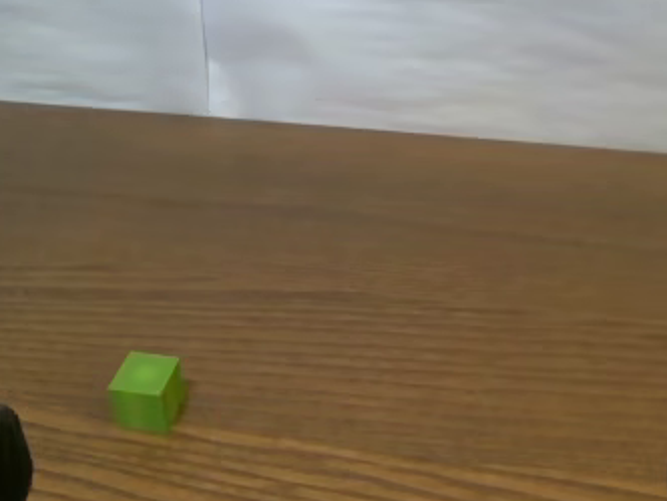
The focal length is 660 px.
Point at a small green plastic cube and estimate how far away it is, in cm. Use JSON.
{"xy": [145, 389], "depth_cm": 30.4}
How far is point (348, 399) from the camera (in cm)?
33.9
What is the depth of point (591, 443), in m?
0.317
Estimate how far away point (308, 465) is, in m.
0.302
